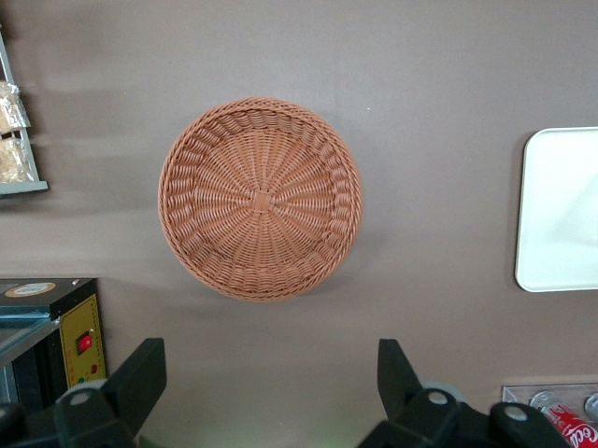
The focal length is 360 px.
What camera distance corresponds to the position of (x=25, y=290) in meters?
0.529

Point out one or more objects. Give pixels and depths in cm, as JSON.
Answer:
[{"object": "empty basket", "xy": [260, 198], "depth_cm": 56.1}]

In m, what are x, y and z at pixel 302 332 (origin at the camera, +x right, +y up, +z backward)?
(0.001, -0.177, -0.618)

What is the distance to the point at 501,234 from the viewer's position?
0.590 metres

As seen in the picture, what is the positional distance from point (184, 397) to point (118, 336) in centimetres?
15.7

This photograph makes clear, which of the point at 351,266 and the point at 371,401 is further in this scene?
the point at 371,401

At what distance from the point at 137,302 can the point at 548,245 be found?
686 millimetres

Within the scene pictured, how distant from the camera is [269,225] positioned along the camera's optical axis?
0.569 meters

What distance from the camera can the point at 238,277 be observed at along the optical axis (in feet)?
1.856

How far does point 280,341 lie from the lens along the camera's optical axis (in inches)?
24.43

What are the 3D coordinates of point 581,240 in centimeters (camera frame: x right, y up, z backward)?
(46.0, -1.9, -59.1)

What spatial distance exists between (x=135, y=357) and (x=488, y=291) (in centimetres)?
61.1

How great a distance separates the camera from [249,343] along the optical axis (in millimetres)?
621

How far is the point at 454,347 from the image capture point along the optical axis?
24.68 inches

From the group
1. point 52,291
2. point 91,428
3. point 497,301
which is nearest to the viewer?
point 91,428

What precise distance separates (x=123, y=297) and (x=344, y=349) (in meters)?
0.383

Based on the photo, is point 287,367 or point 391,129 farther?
point 287,367

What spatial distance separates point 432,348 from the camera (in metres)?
0.627
